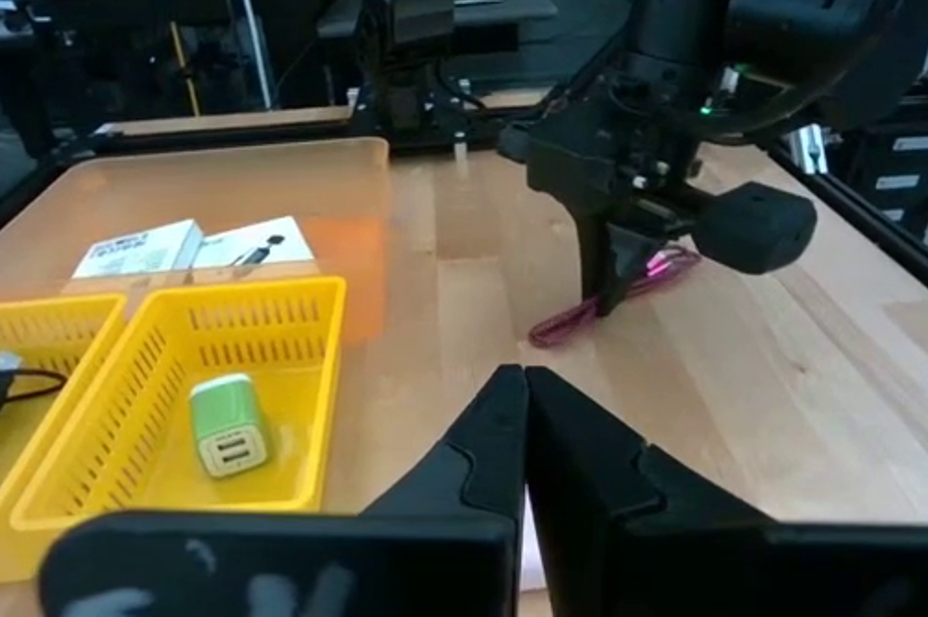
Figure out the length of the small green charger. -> End to end, the small green charger spans about 46 mm.
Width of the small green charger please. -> In reality, the small green charger is 30 mm wide.
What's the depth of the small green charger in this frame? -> By my estimate, the small green charger is 290 mm from the camera.
